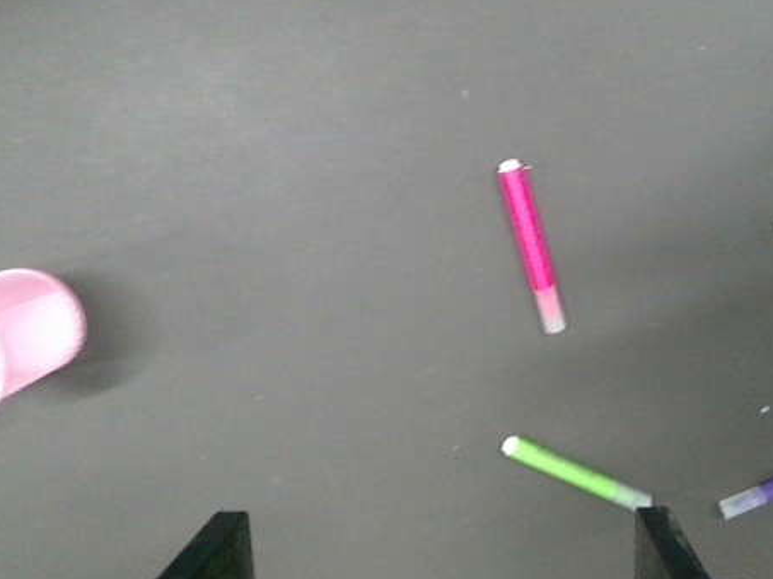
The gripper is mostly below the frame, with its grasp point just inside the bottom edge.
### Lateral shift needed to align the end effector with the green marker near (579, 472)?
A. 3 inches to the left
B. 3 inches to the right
B. 3 inches to the right

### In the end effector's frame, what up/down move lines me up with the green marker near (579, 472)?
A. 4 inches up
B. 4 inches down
B. 4 inches down

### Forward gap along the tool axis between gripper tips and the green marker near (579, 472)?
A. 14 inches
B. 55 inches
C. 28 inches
A. 14 inches

